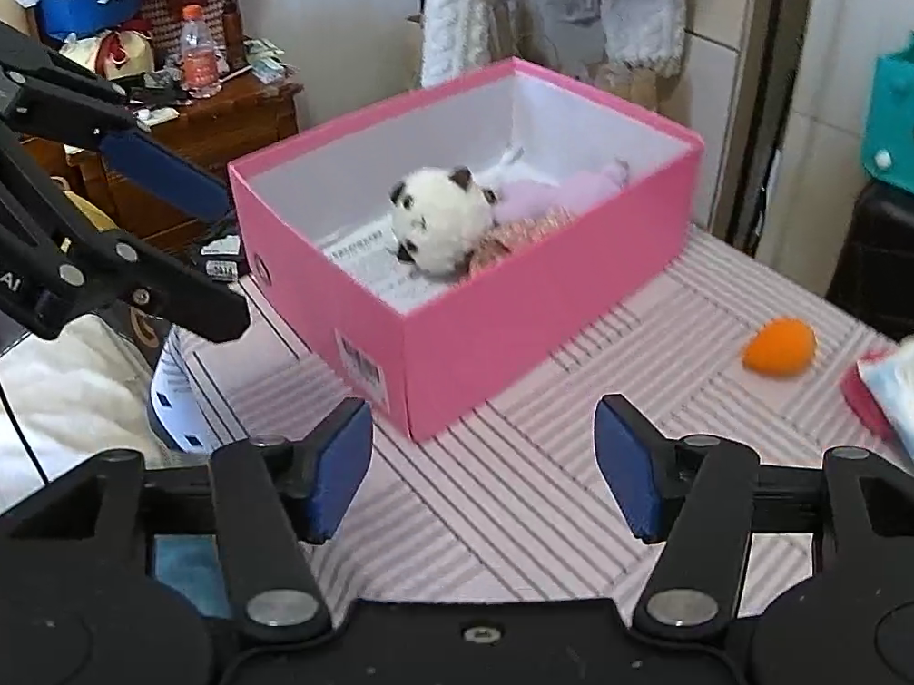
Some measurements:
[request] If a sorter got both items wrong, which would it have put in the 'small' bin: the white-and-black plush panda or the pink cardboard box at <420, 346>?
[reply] the pink cardboard box
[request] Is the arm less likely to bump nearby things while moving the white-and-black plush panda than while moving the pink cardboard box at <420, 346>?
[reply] yes
